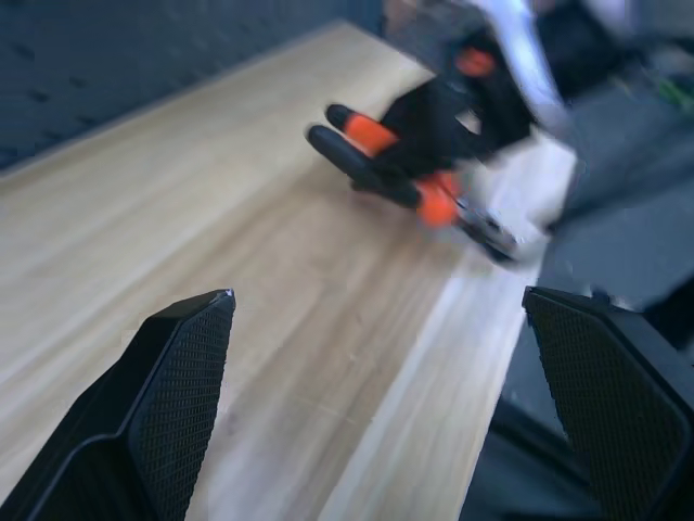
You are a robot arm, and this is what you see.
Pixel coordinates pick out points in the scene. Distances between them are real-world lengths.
How far do you reckon the spot at (298, 47) is from the spot at (364, 318)?
30.1 centimetres
Distance of the spot at (298, 47) from the lens?
41.2 centimetres
does the spot at (146, 407) sit closer to the lens than the spot at (496, 320) does
Return a boolean.
true
What depth would a depth sensor at the camera report for the spot at (364, 318)?
23.9 centimetres
